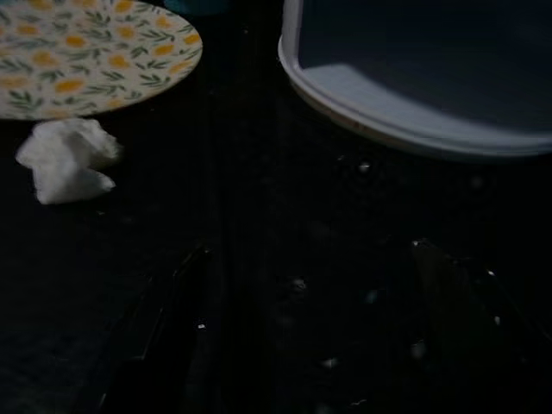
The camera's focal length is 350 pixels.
Relative to the camera, is pixel column 179, row 109 farther off than pixel column 22, row 309? Write 1 for yes and 0 for no. Answer: 1
Of the two, pixel column 26, row 383 and pixel column 161, row 20, which is closest to the camera? Answer: Pixel column 26, row 383
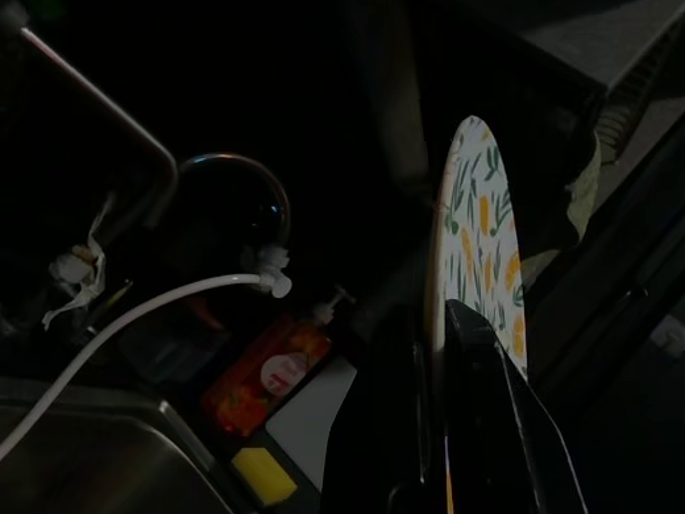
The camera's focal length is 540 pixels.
Relative to the camera, is pixel column 463, row 11 farther off than pixel column 602, row 305? Write 1 for yes and 0 for no. Answer: 0
Of the two, pixel column 266, row 484 and pixel column 261, row 365, which is closest to the camera? Answer: Pixel column 266, row 484
